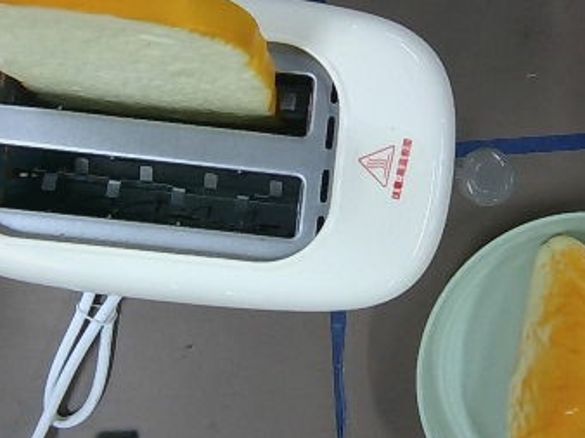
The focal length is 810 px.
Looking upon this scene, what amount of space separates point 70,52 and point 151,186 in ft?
0.29

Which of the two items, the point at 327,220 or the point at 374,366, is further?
the point at 374,366

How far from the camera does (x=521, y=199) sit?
1.623 feet

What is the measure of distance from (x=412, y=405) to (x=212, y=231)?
0.24 meters

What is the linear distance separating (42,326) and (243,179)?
8.80 inches

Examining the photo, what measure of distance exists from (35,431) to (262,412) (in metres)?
0.14

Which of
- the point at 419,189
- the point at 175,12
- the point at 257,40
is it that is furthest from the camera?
the point at 419,189

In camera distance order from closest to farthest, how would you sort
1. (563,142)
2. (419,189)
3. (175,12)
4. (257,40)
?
(175,12), (257,40), (419,189), (563,142)

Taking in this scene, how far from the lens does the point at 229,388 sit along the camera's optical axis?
51.4cm

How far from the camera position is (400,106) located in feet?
1.06

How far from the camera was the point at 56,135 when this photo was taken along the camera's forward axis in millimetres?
329

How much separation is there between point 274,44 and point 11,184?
12.7 cm

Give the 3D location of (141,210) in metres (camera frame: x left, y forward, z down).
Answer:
(0.066, 0.357, -0.004)

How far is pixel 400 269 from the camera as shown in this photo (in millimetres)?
330

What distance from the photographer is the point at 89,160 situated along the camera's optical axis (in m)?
0.35

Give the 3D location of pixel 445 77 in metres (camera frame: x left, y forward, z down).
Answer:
(-0.063, 0.328, -0.059)

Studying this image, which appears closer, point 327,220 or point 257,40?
point 257,40

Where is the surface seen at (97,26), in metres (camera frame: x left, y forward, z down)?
(0.061, 0.251, -0.060)

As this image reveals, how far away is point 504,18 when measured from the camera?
47.8cm

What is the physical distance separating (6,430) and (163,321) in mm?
121

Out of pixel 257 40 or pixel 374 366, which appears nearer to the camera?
pixel 257 40

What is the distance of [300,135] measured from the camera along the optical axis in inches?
13.31

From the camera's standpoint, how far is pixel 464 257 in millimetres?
499
